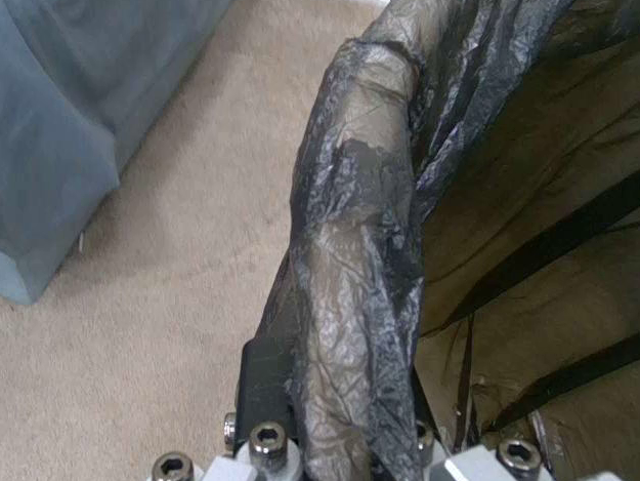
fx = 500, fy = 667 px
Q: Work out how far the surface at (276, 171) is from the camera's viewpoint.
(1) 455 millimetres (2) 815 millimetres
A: (2)
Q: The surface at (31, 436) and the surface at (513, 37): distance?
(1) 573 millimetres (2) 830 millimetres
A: (1)
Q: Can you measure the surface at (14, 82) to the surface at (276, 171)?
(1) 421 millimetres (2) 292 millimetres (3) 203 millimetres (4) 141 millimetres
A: (1)
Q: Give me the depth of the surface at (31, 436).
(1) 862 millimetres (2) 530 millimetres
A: (2)
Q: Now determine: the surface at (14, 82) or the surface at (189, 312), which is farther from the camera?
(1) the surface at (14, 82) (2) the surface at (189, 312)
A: (2)
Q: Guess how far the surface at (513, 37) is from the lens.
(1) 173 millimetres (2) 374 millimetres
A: (1)
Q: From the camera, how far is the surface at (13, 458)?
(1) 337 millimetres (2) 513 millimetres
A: (2)
